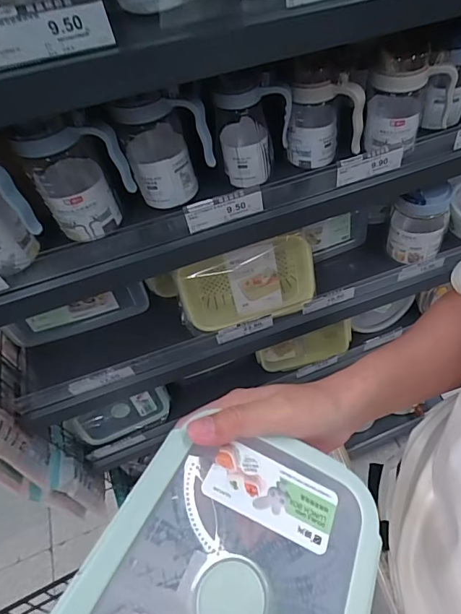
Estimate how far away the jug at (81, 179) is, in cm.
50.1
